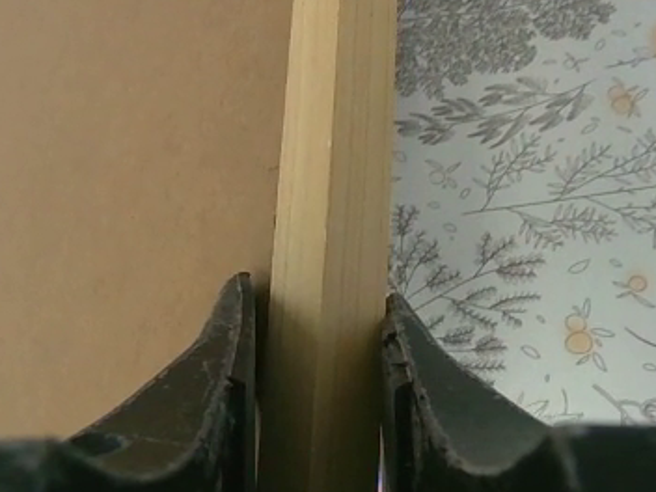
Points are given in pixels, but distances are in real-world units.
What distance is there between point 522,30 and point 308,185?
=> It comes to 317 millimeters.
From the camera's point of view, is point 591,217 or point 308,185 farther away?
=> Point 591,217 is the more distant one.
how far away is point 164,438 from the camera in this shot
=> About 80 millimeters.
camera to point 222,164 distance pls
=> I'd estimate 187 millimeters.
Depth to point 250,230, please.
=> Roughly 177 millimeters from the viewpoint.
